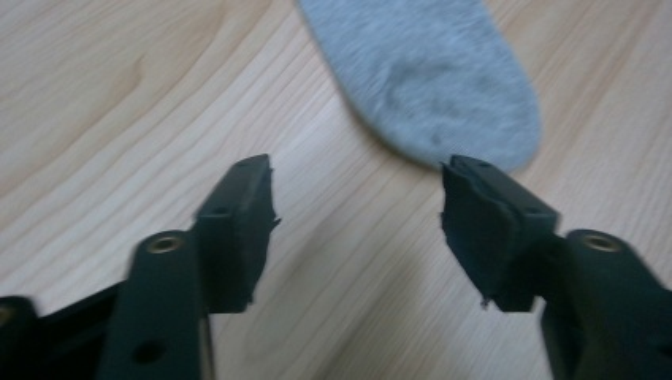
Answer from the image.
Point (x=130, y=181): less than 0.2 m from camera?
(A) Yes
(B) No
(A) Yes
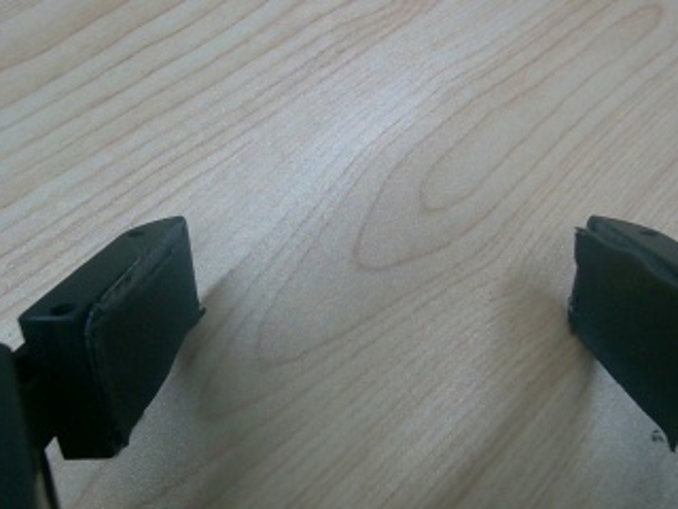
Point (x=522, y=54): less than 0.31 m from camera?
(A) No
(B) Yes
(B) Yes
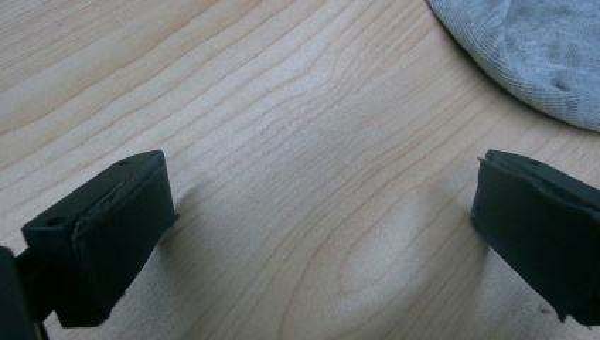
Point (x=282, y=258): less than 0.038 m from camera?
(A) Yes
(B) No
(B) No
